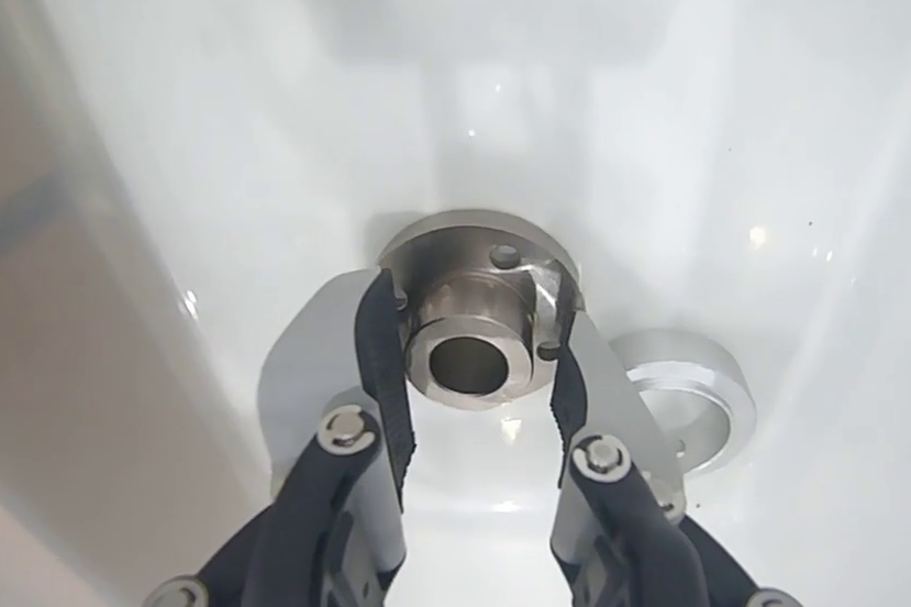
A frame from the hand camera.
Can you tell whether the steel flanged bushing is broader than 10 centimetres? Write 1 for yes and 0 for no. 0
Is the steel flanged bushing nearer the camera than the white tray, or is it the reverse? the white tray
